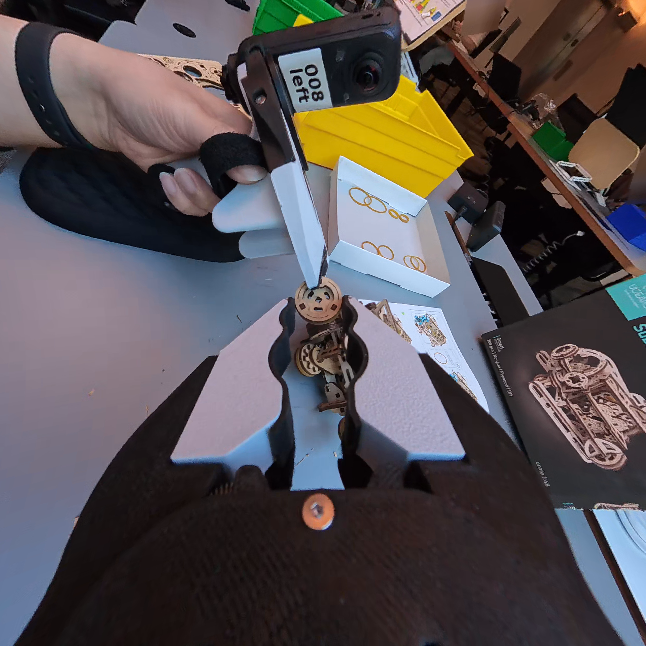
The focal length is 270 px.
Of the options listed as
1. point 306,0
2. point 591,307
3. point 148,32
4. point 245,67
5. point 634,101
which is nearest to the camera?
point 245,67

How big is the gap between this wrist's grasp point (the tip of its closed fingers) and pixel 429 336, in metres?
0.236

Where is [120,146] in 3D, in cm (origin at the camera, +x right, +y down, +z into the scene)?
(-14.5, -12.6, 19.4)

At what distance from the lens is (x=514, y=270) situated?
1.841 ft

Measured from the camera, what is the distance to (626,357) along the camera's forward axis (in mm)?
265

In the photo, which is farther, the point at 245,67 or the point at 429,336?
the point at 429,336

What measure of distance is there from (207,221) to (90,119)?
9.7cm

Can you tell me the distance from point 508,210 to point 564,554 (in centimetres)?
274.9

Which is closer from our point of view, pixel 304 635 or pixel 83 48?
pixel 304 635

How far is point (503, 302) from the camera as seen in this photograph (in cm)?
47.2

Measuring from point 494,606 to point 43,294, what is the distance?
0.892 ft

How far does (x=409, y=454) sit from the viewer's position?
64 millimetres

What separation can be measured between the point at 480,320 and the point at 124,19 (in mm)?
1011

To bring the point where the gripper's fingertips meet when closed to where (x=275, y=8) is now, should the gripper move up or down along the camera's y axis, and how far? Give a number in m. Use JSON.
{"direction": "up", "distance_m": 0.514}

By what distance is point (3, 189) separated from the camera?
20.9cm

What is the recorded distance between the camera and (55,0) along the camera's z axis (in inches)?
16.97

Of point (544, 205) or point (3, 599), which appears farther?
point (544, 205)

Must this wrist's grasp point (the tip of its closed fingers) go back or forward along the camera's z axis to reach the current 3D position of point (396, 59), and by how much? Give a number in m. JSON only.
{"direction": "forward", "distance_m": 0.022}

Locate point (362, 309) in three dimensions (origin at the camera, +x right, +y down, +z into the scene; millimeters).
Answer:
(18, -6, 121)

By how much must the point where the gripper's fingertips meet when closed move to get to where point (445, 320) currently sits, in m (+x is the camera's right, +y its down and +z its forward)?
(0.171, 0.010, 0.221)

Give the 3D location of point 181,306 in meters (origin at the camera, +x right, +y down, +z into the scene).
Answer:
(-0.118, -0.014, 0.227)

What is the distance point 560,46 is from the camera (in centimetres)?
492.1

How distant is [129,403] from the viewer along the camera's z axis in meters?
0.180

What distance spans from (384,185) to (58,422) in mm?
470

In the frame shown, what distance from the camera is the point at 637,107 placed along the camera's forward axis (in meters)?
1.311

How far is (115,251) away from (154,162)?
3.18 inches

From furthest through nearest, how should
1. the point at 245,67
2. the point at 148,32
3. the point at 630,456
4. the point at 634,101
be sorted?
the point at 634,101
the point at 148,32
the point at 630,456
the point at 245,67
